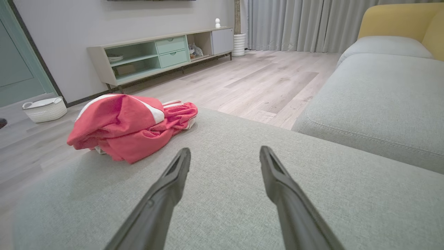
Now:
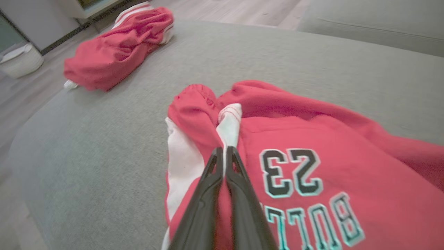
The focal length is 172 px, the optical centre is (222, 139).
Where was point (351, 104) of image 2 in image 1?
[345, 211]
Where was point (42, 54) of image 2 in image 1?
[67, 106]
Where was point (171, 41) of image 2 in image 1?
[192, 127]
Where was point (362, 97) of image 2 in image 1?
[354, 205]
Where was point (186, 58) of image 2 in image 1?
[204, 146]
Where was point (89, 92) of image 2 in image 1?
[114, 163]
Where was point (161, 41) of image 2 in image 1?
[185, 127]
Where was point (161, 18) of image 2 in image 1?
[188, 111]
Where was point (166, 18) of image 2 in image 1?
[192, 112]
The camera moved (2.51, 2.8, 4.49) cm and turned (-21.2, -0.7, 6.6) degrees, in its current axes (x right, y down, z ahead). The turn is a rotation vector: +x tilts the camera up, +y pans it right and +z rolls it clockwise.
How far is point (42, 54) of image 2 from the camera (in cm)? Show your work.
Same point in image 1: (67, 106)
Lens distortion: too large to triangulate
Depth ≈ 153.5 cm
